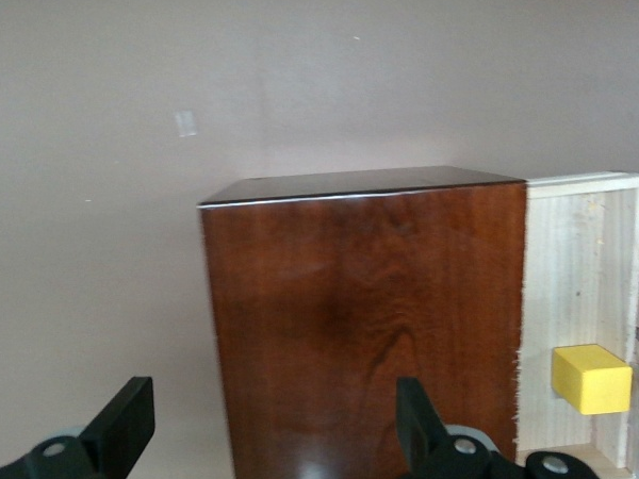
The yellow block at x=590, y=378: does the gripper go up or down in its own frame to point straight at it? down
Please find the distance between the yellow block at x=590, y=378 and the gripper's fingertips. 0.381 metres
